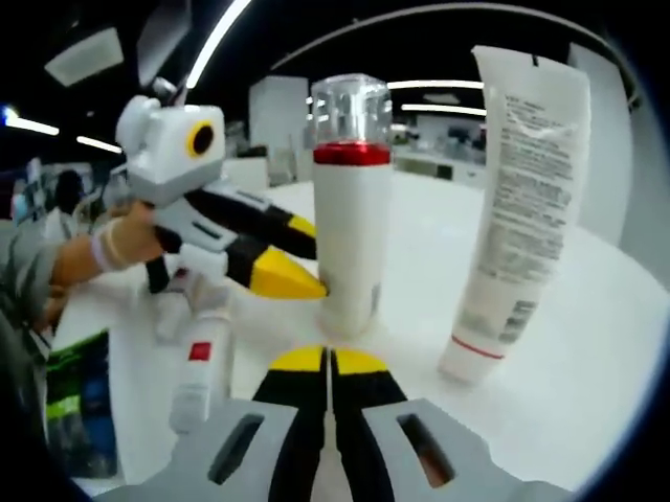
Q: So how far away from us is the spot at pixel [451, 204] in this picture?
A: 47.6 cm
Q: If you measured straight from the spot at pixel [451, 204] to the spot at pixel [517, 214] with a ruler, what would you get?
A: 47.5 cm
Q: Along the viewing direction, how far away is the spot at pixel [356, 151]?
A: 9.8 cm
